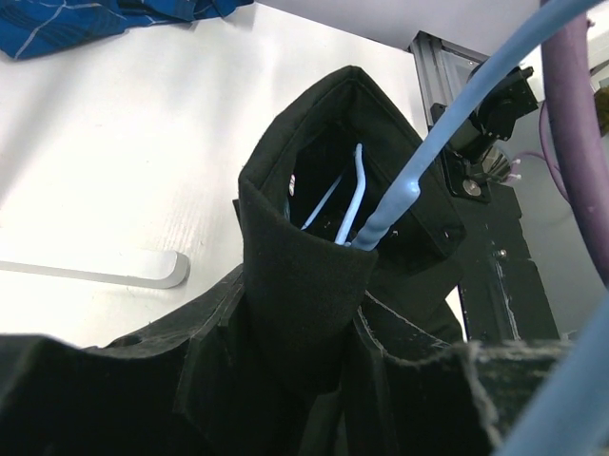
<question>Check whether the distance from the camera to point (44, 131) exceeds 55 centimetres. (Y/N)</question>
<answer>N</answer>
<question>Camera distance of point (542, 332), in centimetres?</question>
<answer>45.0 centimetres.</answer>
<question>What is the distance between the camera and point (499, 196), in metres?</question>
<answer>It's about 0.562 metres away.</answer>
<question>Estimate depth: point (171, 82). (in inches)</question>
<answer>Point (171, 82) sits about 19.0 inches away.</answer>
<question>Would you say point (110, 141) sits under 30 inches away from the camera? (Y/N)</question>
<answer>Y</answer>
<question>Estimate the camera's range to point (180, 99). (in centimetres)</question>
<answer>The camera is 47.2 centimetres from point (180, 99).</answer>
